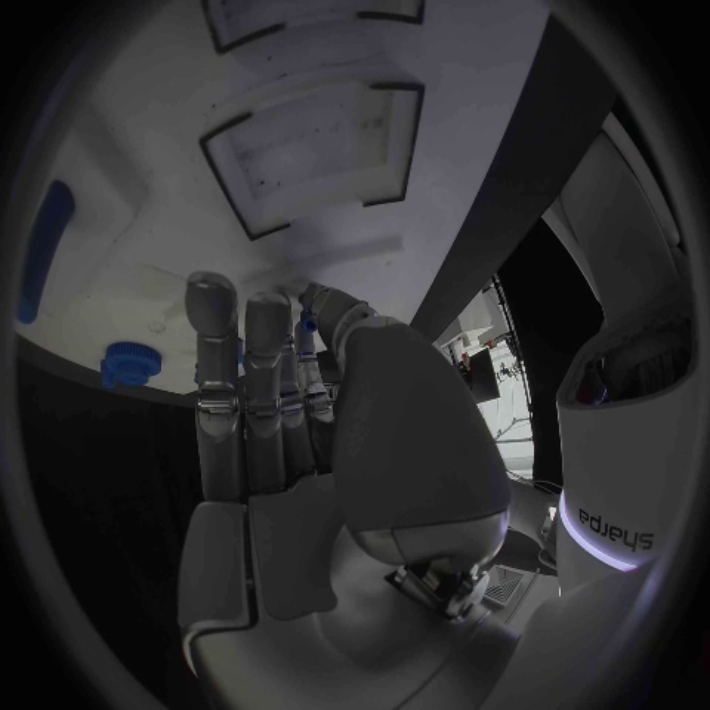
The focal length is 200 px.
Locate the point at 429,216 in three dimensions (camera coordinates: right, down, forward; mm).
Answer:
(49, -67, 106)

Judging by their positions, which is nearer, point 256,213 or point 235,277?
point 256,213

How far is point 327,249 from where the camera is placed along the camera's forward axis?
4.50 inches

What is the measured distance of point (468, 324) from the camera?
4.731ft

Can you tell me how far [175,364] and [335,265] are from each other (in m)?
0.205

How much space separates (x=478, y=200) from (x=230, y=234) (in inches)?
5.79

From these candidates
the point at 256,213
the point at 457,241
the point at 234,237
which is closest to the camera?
the point at 256,213

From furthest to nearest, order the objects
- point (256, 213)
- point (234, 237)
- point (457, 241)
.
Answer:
point (457, 241)
point (234, 237)
point (256, 213)

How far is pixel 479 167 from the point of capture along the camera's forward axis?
7.7 cm

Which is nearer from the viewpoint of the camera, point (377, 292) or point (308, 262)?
point (308, 262)

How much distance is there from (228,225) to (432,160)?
3.96 inches

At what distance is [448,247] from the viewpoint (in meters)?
0.137

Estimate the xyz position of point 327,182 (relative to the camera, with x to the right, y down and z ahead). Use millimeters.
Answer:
(-8, -50, 62)

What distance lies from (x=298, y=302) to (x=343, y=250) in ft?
0.164

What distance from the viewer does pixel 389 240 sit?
0.119 metres

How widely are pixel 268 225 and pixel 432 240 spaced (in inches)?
4.33

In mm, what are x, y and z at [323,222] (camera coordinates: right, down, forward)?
(-14, -56, 97)

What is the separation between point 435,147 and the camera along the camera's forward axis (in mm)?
66

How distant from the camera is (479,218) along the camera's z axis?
114 mm

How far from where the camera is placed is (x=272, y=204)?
0.062 m

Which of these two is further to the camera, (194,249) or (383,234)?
(383,234)

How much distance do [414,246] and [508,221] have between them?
90 millimetres

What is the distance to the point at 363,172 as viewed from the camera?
2.40 inches
